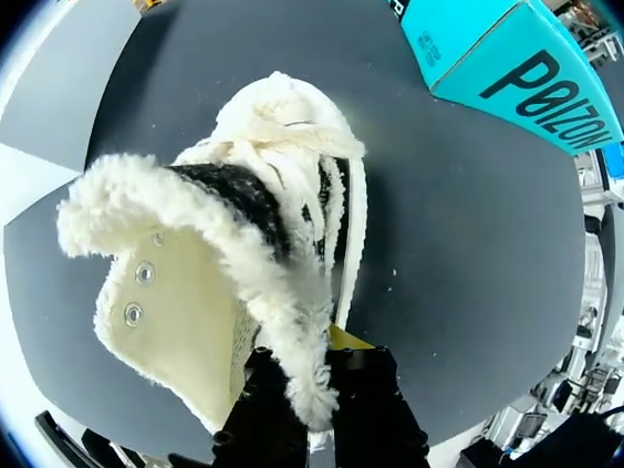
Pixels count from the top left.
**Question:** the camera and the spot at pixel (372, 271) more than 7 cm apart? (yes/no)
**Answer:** Yes.

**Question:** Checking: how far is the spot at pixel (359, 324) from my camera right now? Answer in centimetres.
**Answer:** 17.0

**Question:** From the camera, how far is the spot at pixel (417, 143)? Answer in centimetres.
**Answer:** 18.1

